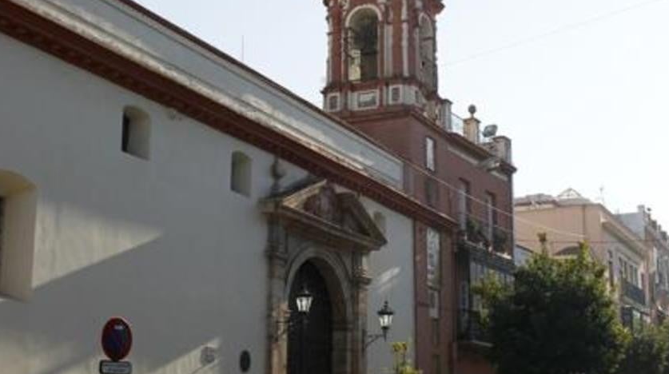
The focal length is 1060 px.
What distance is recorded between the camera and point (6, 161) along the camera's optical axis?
14840 millimetres

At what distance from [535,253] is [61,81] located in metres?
19.6

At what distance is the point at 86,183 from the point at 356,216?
9602 millimetres

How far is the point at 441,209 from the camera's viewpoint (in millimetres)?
32044

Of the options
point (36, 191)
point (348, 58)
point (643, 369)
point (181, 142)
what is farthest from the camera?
point (643, 369)

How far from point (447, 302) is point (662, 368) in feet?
61.6

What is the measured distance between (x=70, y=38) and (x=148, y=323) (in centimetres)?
487

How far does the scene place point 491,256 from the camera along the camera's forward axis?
3500 cm

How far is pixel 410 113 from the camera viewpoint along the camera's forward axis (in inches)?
1190

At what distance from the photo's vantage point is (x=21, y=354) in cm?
1489

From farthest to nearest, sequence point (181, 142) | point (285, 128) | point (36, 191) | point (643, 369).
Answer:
point (643, 369)
point (285, 128)
point (181, 142)
point (36, 191)

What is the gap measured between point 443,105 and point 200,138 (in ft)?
48.9

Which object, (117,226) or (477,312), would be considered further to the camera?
(477,312)

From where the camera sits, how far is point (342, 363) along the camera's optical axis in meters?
24.6

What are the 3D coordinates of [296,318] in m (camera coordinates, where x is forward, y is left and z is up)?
(23.22, 0.82, -2.88)

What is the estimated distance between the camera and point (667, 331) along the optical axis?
4916 cm

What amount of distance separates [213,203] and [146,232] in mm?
2256

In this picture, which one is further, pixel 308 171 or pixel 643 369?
pixel 643 369

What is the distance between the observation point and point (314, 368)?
24124 mm

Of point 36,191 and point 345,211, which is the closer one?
point 36,191

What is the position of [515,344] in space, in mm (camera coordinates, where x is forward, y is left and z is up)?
(30272, -5169, -4472)

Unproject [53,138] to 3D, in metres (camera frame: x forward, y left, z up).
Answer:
(15.90, 4.24, 0.73)

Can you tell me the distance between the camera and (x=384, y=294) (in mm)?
26942
